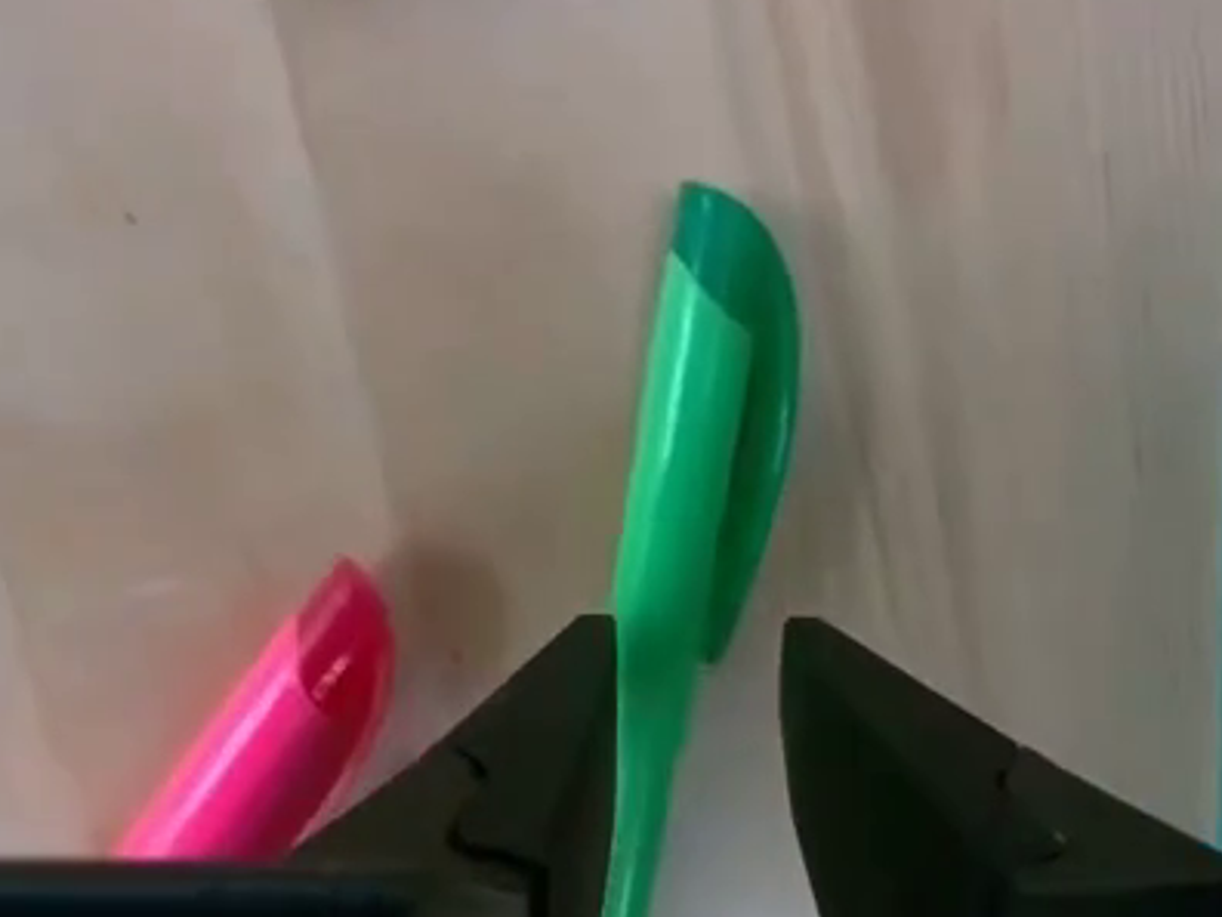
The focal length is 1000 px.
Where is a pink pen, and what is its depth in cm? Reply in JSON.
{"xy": [263, 733], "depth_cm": 10.9}
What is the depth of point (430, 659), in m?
0.119
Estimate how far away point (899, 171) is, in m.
0.116
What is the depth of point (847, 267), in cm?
11.7
